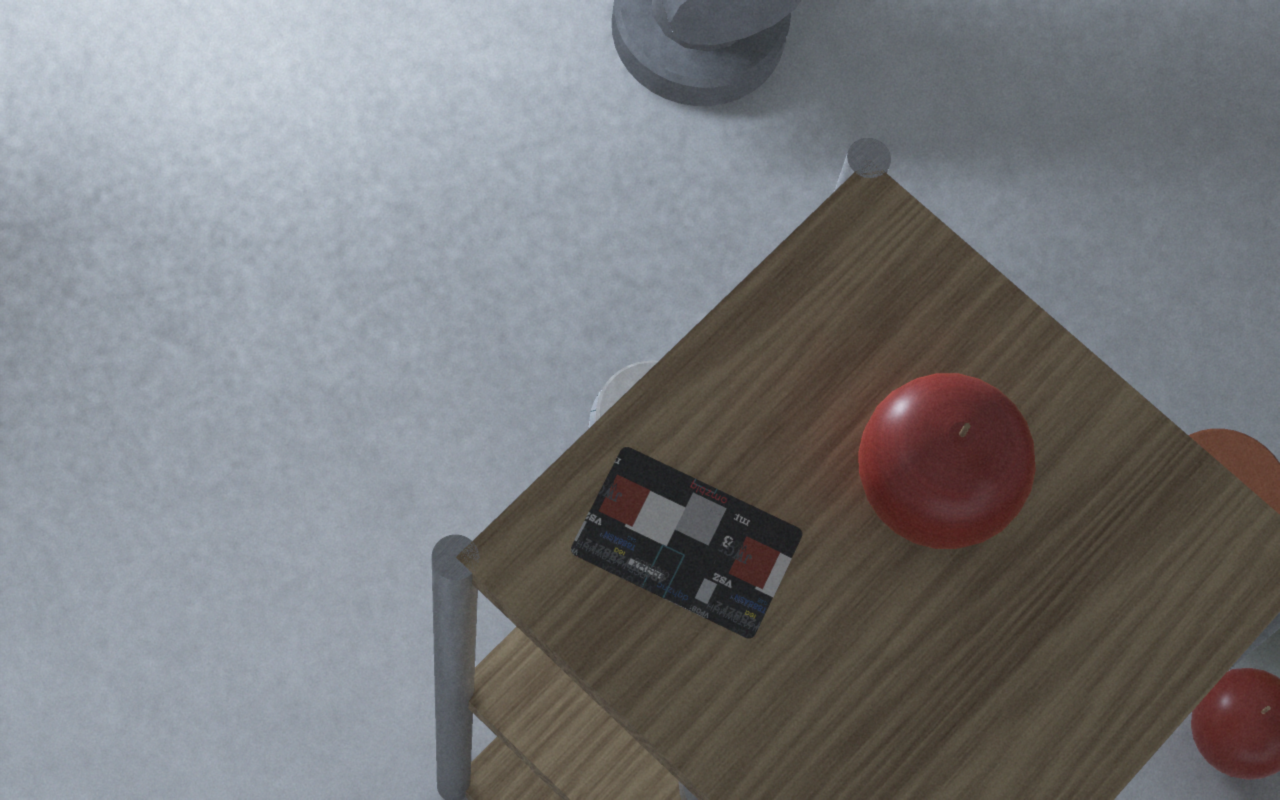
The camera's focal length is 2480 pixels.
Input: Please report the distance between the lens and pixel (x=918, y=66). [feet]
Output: roughly 5.5 feet
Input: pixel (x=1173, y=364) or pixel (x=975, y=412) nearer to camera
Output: pixel (x=975, y=412)
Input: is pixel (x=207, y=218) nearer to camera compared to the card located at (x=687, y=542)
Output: no
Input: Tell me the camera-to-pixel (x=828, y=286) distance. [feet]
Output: roughly 3.6 feet
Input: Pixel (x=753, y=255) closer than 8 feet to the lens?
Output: yes
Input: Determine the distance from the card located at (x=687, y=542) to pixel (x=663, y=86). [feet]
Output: roughly 2.1 feet
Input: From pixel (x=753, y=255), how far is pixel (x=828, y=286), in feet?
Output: roughly 1.7 feet
